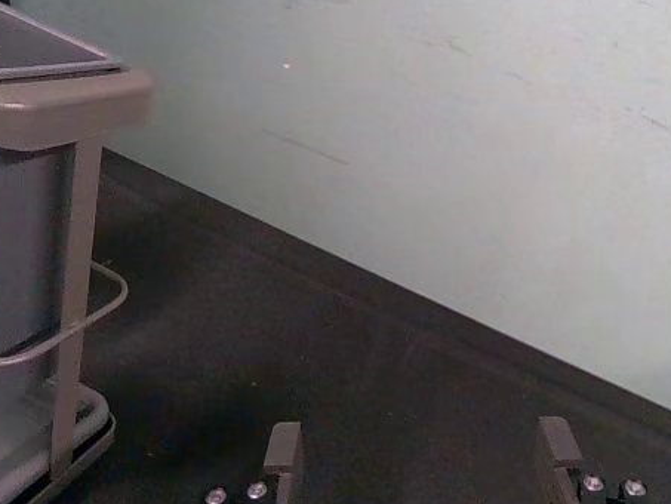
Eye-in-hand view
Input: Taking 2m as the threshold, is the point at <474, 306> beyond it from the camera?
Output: no
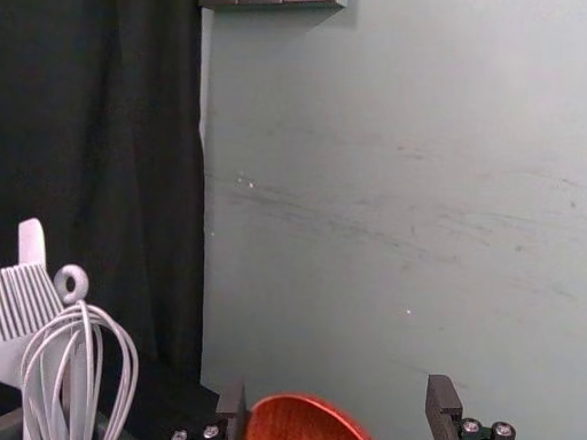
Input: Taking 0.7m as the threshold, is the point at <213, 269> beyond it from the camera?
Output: yes
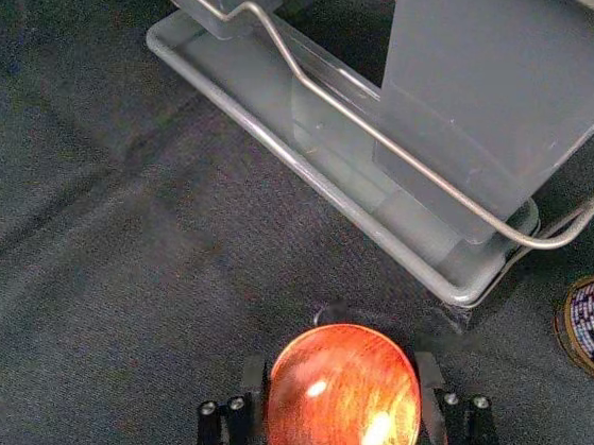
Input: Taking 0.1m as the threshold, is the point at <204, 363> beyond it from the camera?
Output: yes
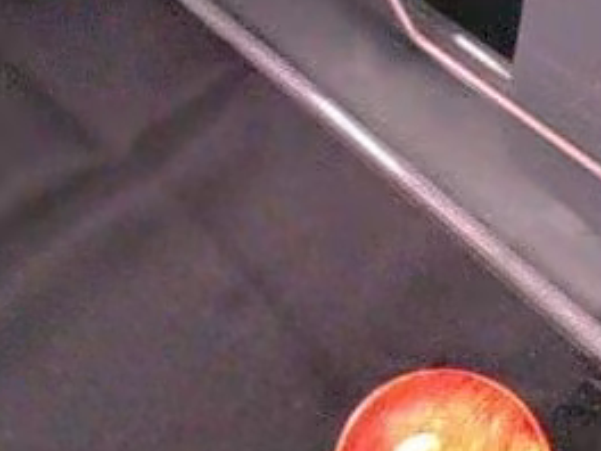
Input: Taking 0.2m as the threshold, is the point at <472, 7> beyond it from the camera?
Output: yes
